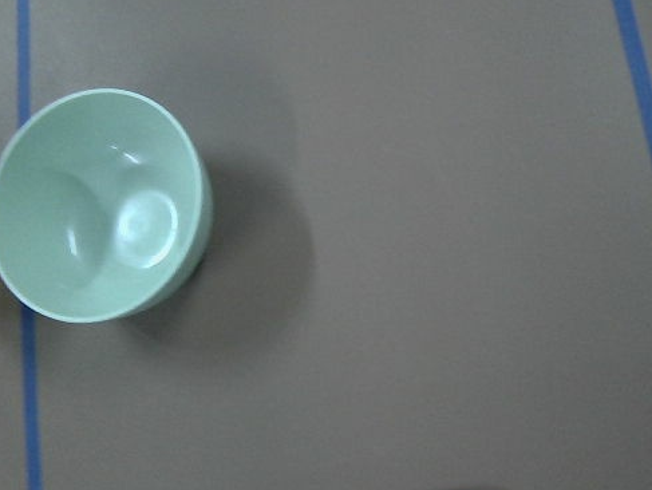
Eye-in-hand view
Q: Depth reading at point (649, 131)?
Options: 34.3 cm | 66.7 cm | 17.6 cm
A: 34.3 cm
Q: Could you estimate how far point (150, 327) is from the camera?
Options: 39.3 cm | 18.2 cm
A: 39.3 cm
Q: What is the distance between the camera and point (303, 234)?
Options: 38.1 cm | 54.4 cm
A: 38.1 cm
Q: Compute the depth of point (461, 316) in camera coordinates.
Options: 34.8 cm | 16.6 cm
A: 34.8 cm
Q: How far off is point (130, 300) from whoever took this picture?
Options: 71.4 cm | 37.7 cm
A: 37.7 cm
